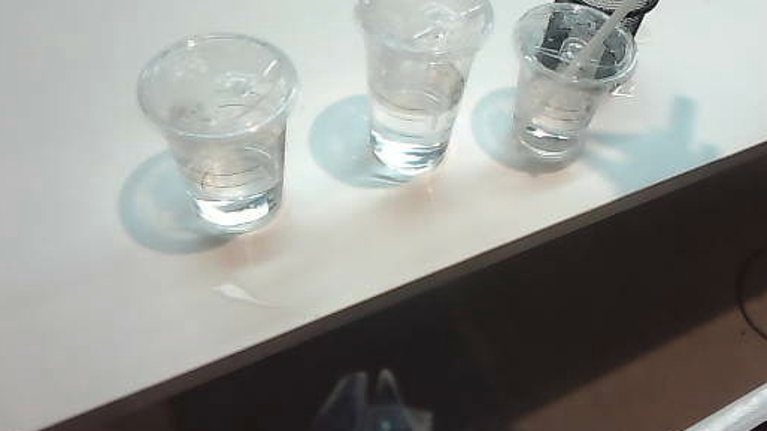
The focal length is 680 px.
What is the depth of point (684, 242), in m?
1.418
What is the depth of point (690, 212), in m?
1.474
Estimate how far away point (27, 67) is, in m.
0.584
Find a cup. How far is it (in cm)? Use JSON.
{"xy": [217, 93], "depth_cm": 42.7}
